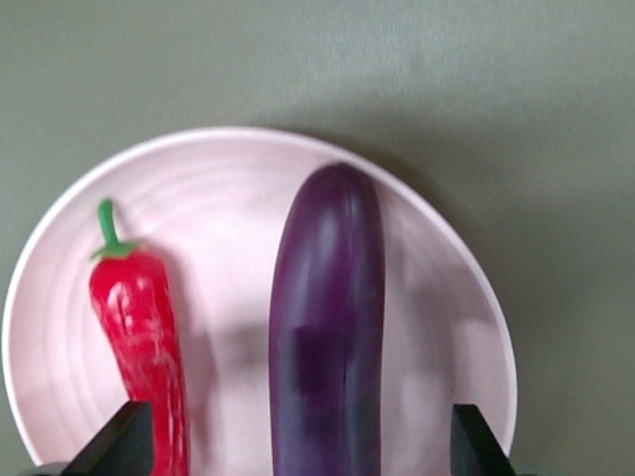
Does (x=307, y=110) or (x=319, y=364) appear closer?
(x=319, y=364)

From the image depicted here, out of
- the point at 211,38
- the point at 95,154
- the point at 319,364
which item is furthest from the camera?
the point at 95,154

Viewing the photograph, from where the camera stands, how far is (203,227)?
0.198 meters

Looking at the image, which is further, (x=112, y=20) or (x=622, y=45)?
(x=112, y=20)

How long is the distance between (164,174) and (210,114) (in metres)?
0.029

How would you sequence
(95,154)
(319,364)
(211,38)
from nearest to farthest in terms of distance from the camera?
(319,364) → (211,38) → (95,154)

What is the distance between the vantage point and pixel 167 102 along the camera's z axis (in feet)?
0.644

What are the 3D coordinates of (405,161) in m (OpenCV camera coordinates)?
(0.033, -0.028, 0.188)

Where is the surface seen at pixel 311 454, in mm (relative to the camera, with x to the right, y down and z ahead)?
(-2, 72, 173)

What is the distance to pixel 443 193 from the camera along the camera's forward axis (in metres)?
0.189

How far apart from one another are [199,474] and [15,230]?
0.433ft

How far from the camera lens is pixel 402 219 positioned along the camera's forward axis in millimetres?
176

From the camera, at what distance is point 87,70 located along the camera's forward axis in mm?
198

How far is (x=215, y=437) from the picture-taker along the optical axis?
223mm

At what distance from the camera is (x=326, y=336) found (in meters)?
0.162

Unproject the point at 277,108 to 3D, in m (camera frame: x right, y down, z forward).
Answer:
(-0.015, -0.048, 0.191)

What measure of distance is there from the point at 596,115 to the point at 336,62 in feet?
0.306

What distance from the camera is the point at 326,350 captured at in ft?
0.536

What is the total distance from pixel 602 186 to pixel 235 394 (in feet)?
0.542

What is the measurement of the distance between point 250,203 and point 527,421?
141mm

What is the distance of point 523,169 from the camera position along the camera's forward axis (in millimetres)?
181

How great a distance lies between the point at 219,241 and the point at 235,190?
0.023m
